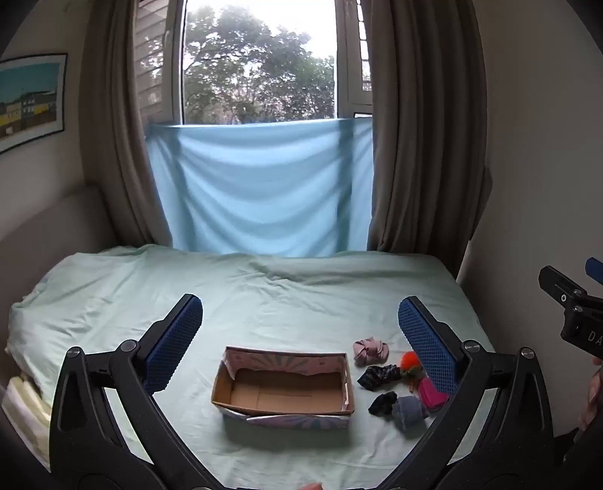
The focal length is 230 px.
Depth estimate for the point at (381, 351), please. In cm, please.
I'd say 59.9 centimeters.
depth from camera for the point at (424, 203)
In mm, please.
Estimated at 941 millimeters.
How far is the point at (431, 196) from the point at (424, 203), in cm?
That's roughly 4.7 centimeters.
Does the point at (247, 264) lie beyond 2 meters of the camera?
no
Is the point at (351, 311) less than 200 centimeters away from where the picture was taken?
yes
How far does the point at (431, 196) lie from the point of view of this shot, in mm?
I'd say 914 millimeters.
